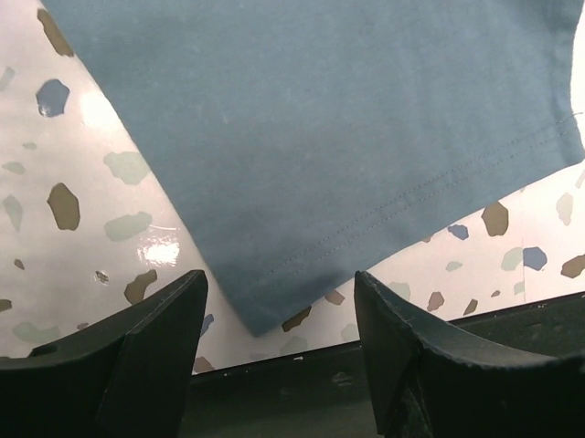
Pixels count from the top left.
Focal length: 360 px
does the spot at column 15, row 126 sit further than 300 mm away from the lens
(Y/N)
N
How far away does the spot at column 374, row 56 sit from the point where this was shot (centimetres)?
approximately 15.8 cm
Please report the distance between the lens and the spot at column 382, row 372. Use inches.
approximately 4.1 in
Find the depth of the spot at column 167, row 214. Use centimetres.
approximately 15.8 cm
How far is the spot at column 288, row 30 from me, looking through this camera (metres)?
approximately 0.153 m
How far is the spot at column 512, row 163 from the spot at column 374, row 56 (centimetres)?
approximately 8.6 cm
